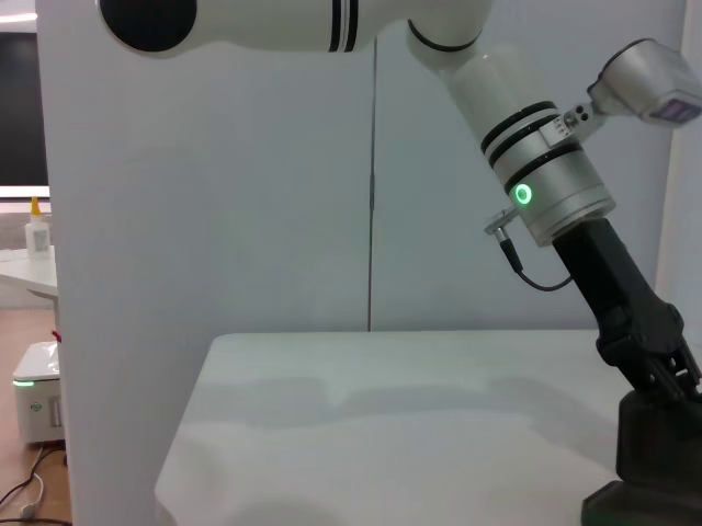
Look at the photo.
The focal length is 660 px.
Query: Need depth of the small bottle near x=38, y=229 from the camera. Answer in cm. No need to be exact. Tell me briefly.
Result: In this image, the depth of the small bottle near x=38, y=229 is roughly 140cm.
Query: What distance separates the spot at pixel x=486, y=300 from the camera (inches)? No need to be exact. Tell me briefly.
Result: Looking through the camera, the spot at pixel x=486, y=300 is about 36in away.
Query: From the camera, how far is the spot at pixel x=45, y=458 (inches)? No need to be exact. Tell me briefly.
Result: From where the picture was taken, the spot at pixel x=45, y=458 is about 73in away.
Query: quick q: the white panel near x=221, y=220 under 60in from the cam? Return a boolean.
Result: true
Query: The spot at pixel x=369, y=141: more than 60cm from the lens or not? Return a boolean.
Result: true
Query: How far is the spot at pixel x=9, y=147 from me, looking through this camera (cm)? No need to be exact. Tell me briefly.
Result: The distance from the camera to the spot at pixel x=9, y=147 is 269cm.
